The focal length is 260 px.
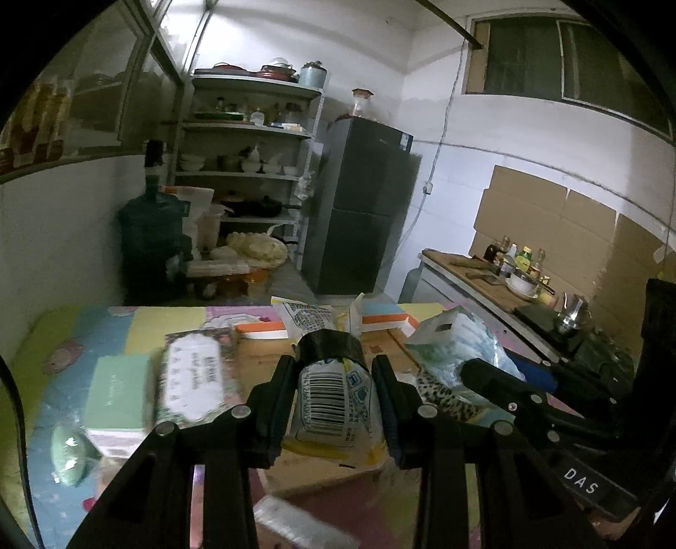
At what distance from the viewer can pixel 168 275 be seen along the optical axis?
804 mm

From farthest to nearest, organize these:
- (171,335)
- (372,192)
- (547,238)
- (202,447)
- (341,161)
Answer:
(372,192) → (341,161) → (547,238) → (171,335) → (202,447)

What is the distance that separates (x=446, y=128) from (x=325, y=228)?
1312 mm

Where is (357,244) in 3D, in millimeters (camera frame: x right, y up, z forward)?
(181, 413, 2119)

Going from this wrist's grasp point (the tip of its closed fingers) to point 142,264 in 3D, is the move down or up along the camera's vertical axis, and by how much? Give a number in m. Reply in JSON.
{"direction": "up", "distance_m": 0.144}

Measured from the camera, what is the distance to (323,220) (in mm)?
1982

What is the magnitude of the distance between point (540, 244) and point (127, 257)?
1973 mm

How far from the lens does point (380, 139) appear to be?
1.643 metres

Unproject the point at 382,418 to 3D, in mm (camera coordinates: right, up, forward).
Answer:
(17, -46, 89)

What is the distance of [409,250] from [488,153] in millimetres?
1098

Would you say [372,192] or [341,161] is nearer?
[341,161]

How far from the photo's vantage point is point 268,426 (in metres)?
0.074

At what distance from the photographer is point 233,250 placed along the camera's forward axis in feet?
3.988

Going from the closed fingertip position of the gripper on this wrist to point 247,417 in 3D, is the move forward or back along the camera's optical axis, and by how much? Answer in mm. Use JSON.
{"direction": "back", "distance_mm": 56}

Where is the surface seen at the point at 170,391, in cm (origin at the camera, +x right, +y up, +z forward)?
(-14.7, -8.6, 18.4)

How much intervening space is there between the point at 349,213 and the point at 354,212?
0.146 ft

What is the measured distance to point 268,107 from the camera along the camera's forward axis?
5.483ft

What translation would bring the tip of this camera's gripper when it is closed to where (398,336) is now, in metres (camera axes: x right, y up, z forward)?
(0.110, -0.038, 0.308)

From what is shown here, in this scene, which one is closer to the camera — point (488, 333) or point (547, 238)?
point (488, 333)

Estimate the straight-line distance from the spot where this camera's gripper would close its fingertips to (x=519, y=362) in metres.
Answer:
0.123

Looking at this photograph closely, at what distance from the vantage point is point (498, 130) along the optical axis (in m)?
1.231

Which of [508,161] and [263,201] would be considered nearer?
[508,161]

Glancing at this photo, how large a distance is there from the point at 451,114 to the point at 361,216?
1.182 m

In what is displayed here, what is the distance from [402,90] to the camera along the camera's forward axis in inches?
78.05

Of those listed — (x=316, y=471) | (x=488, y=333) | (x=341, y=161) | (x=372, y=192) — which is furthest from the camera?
(x=372, y=192)

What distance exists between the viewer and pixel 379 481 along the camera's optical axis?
20.4cm

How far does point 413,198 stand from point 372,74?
1355mm
